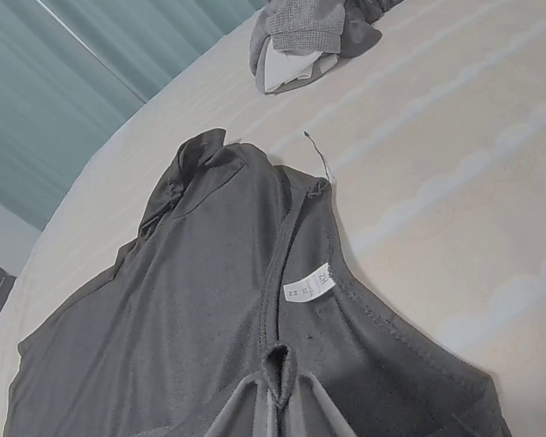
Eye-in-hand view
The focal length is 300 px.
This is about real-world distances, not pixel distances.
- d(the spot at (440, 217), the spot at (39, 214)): 277 centimeters
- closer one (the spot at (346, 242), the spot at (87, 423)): the spot at (346, 242)
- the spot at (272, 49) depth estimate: 36 centimeters
